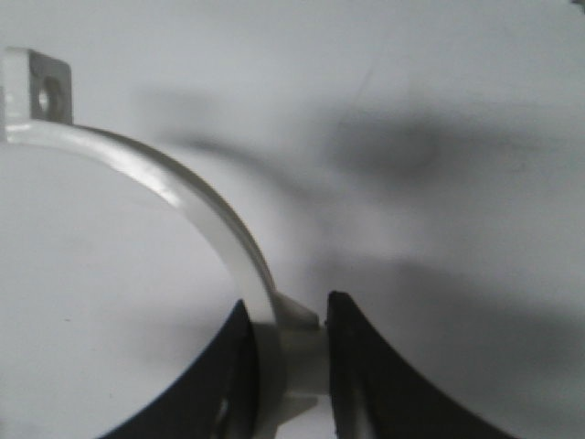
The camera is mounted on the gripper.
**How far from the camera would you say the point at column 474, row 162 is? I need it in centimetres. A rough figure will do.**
16 cm

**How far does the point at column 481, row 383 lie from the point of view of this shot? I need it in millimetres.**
172 mm

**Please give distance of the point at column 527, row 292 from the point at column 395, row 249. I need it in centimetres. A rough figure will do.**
5 cm

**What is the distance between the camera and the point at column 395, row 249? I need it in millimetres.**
169 mm

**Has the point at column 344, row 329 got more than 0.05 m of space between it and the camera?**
Yes

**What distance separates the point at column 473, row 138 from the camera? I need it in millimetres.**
164 mm

